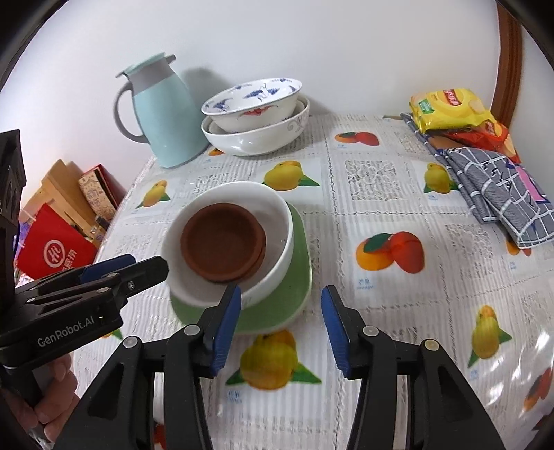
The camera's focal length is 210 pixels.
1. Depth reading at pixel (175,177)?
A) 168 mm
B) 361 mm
B) 361 mm
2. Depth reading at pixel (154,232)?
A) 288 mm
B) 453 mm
A) 288 mm
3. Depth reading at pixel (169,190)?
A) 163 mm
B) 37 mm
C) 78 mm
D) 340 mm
D) 340 mm
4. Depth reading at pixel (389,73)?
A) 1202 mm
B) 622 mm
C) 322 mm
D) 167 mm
C) 322 mm
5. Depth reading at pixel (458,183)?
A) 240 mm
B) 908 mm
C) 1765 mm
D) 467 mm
A) 240 mm
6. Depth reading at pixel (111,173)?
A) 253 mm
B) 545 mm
B) 545 mm
